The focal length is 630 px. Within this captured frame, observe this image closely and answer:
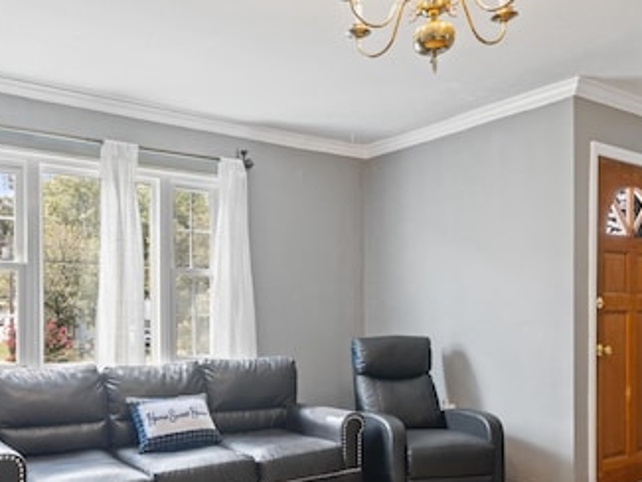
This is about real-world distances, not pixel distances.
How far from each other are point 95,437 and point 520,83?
324 cm

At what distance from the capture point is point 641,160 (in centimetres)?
456

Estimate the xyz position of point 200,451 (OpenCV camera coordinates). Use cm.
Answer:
(-65, 114, 325)

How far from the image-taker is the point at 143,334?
12.8 feet

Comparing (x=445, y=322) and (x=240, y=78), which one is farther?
(x=445, y=322)

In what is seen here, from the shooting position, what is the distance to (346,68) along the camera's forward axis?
3704 millimetres

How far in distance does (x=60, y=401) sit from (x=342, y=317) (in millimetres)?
2541

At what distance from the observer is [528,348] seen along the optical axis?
4.18 meters

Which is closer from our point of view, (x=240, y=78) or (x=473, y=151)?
(x=240, y=78)

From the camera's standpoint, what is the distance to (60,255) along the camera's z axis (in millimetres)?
3739

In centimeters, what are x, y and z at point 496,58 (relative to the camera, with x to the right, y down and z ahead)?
(90, -95, 367)

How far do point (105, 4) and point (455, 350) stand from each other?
10.5 feet

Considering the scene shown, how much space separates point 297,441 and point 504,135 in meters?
2.42

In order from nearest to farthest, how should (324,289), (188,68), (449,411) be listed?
(188,68)
(449,411)
(324,289)

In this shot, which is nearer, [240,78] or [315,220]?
[240,78]

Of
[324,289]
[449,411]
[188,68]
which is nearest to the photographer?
[188,68]

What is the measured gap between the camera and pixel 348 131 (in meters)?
4.97

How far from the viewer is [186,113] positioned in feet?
14.2

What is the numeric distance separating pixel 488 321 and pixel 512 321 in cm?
18

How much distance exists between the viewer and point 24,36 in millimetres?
3025

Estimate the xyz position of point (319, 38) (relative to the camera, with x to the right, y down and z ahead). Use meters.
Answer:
(-0.03, -0.99, 3.28)

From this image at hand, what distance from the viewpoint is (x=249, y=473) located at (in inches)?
125

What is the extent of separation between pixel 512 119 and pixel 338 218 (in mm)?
1477
